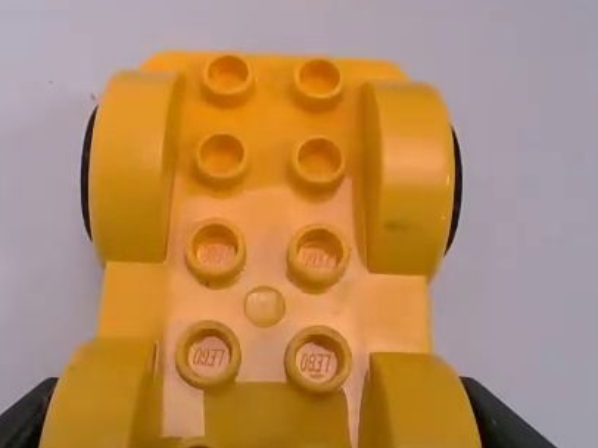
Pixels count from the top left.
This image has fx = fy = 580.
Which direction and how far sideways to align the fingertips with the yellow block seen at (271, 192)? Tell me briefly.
0.004m to the right, approximately.

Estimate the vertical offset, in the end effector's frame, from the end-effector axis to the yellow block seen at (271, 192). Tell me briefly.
You need 0.032m up.

